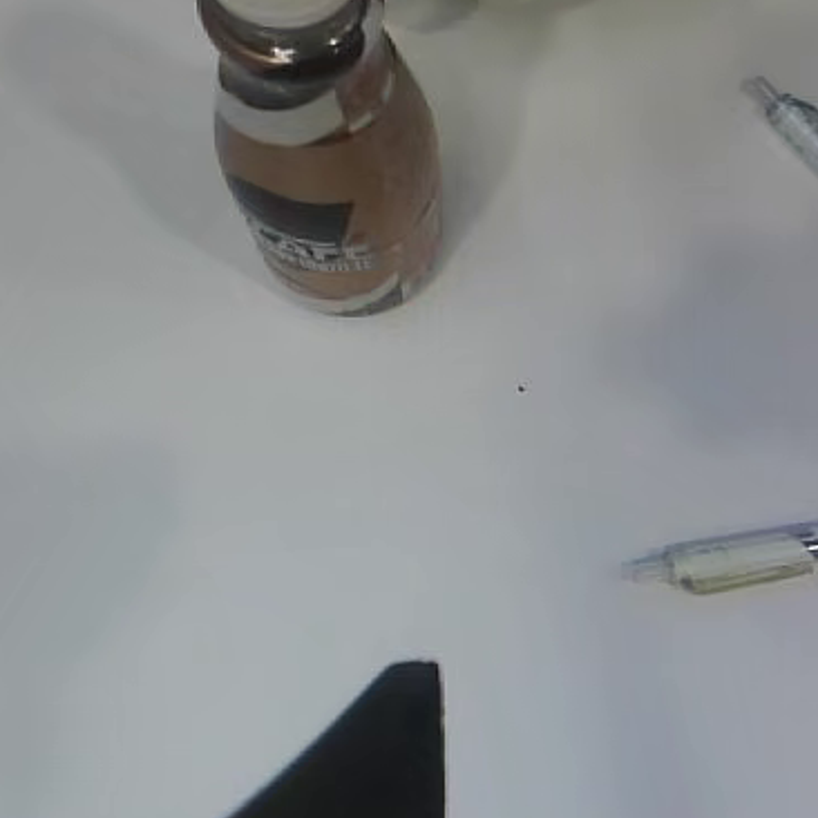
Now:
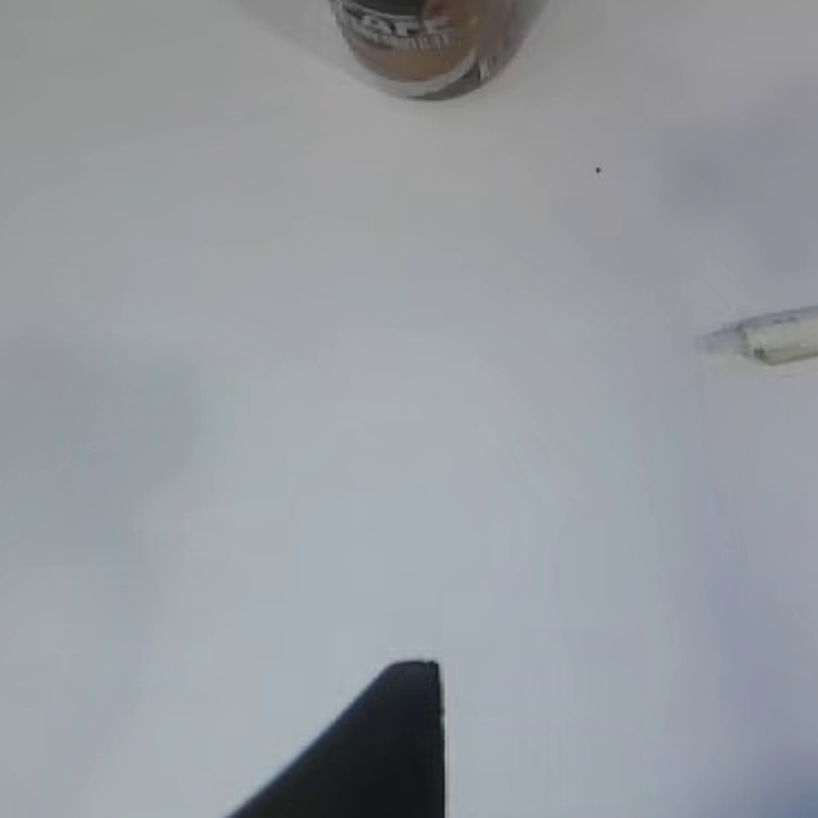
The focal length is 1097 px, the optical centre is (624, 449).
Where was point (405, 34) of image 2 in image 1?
[324, 259]
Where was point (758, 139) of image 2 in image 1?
[686, 364]
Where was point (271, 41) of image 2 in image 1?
[187, 253]
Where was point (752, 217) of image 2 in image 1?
[679, 442]
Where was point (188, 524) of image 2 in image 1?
[49, 769]
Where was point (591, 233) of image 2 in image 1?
[512, 454]
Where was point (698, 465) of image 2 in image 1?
[620, 704]
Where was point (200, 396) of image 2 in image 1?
[75, 624]
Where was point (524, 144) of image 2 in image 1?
[446, 362]
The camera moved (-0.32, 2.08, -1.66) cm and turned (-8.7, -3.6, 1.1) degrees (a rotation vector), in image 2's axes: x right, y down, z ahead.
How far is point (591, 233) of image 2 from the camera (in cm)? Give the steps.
In image 1: (512, 454)
Lens distortion: small
With the camera's turn undone = (512, 454) rotated by (8.7, 3.6, -1.1) degrees = (579, 288)
Disparity in y = 288 − 233 = 55 px
Pixels from centre = 288 − 449 = -161 px
Depth = (focal length × move down − pixels from centre × move ahead) ÷ disparity = (1097 × 2.08 − (-161) × (-1.66)) ÷ 55 = (2281.76 − 267.26) ÷ 55 = 2014.5 ÷ 55 = 36.6 cm
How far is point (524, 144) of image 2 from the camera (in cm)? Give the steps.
In image 1: (446, 362)
Lens distortion: small
With the camera's turn undone = (446, 362) rotated by (8.7, 3.6, -1.1) degrees = (510, 195)
Disparity in y = 195 − 144 = 51 px
Pixels from centre = 195 − 449 = -254 px
Depth = (focal length × move down − pixels from centre × move ahead) ÷ disparity = (1097 × 2.08 − (-254) × (-1.66)) ÷ 51 = (2281.76 − 421.64) ÷ 51 = 1860.12 ÷ 51 = 36.5 cm
